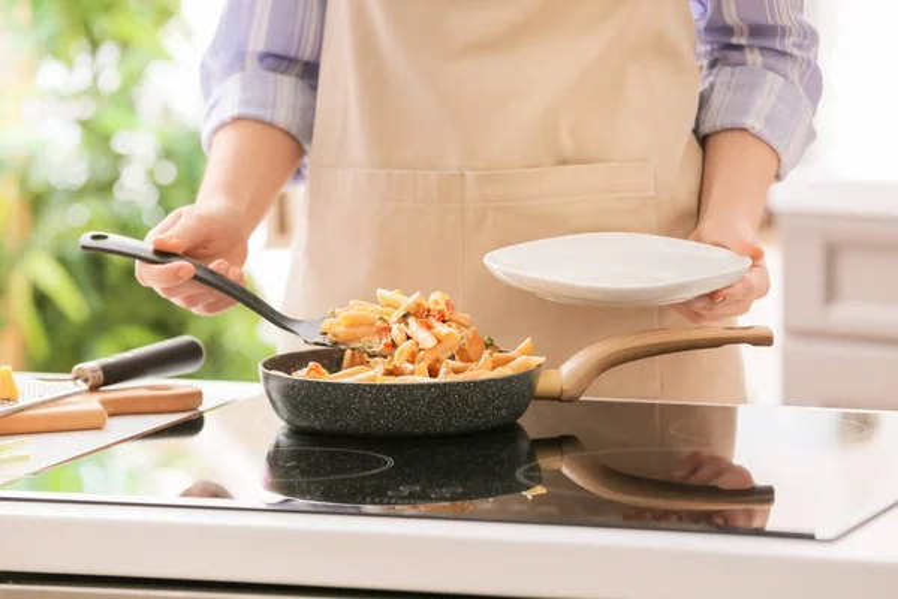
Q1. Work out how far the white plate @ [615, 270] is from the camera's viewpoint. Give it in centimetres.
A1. 187.9 centimetres

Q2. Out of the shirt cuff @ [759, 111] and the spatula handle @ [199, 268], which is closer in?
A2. the spatula handle

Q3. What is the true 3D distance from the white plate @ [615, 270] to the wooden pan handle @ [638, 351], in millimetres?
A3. 160 millimetres

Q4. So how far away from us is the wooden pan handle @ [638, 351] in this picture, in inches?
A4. 68.3 inches

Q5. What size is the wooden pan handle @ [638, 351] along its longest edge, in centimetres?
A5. 19.3 centimetres

